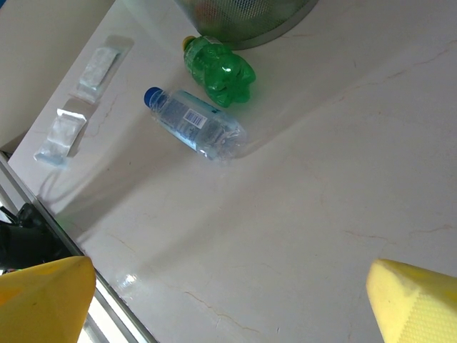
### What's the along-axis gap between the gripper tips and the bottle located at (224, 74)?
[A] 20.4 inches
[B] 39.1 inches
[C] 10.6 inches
[C]

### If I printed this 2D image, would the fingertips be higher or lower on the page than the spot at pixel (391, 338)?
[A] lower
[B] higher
[B]

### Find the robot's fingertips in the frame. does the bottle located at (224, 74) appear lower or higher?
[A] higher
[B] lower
[A]

